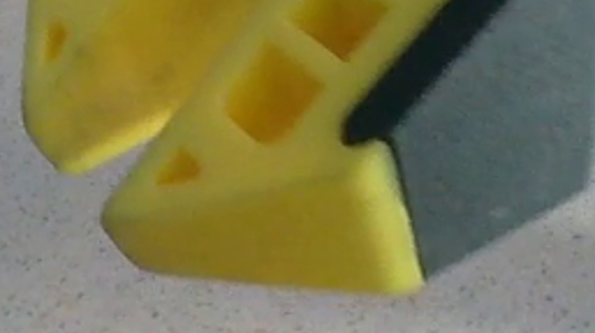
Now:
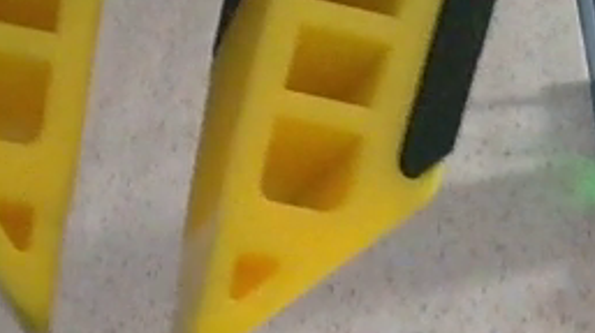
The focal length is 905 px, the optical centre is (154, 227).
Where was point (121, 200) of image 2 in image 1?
hidden
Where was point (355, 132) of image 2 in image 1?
moved
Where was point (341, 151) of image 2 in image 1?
moved
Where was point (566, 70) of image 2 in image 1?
out of view
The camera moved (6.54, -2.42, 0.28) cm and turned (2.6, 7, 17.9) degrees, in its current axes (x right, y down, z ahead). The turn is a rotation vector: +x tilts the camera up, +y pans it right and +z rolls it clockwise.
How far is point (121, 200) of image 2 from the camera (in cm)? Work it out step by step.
In image 1: hidden, so can't triangulate
Depth by eye ≈ 53.2 cm
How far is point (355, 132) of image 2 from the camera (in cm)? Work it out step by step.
In image 1: it moved, so can't triangulate
Depth by eye ≈ 10.4 cm
